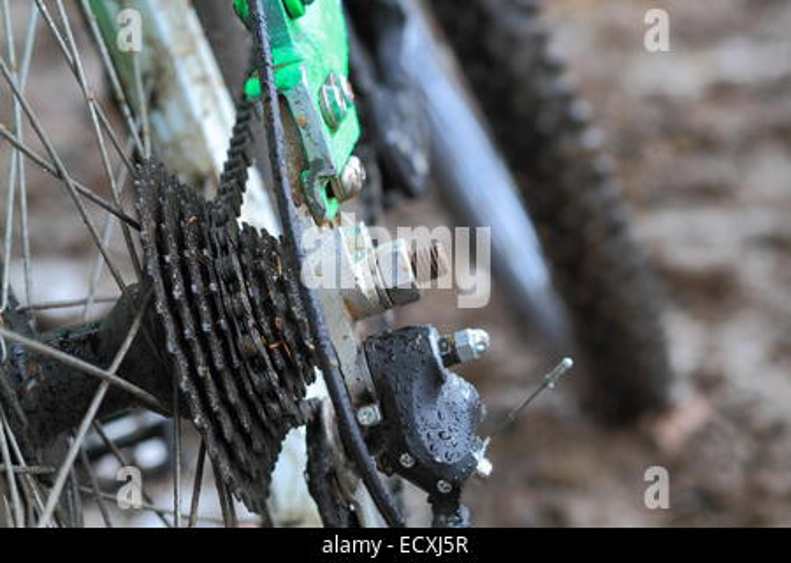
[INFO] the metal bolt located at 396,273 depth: 460 millimetres
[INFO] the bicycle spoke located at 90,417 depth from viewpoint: 463 millimetres
